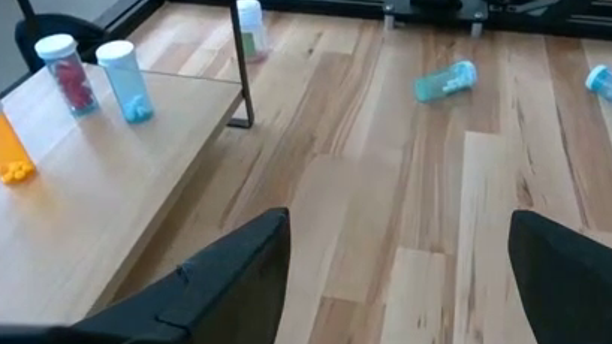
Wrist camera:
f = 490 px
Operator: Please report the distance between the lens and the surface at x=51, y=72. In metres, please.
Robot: About 0.395 m
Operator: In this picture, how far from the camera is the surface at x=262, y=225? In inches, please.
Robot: About 3.8 in
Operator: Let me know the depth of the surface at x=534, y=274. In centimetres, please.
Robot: About 9.1 cm
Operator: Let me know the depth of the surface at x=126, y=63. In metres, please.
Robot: About 0.374 m
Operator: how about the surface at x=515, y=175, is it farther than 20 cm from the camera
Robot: Yes
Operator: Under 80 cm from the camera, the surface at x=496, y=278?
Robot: Yes
